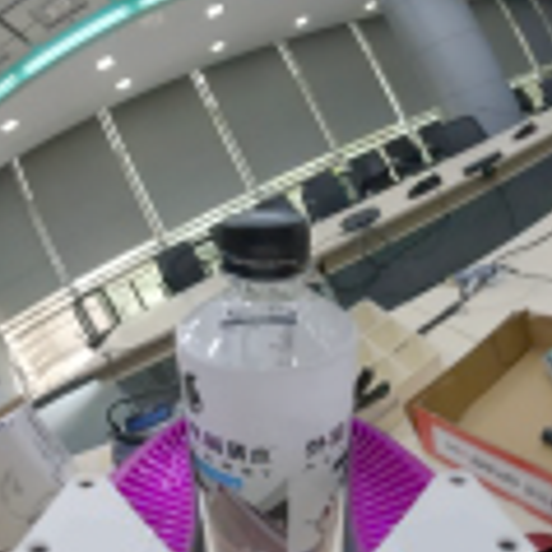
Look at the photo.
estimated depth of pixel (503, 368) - 47 cm
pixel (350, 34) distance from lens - 556 cm
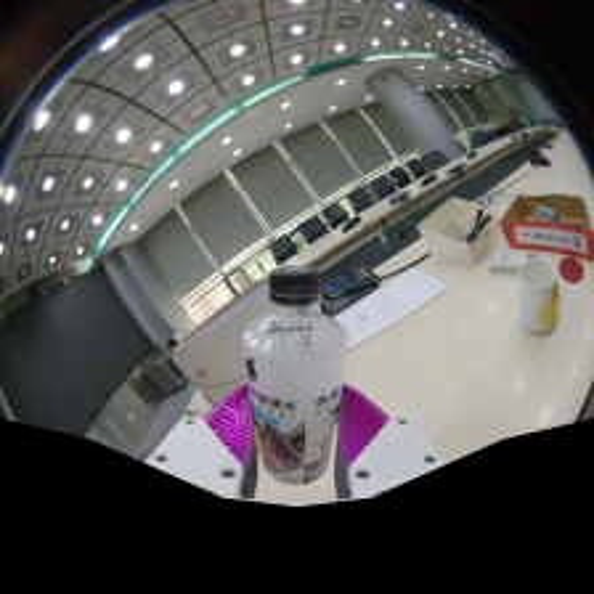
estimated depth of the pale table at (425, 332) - 39 cm
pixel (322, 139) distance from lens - 476 cm
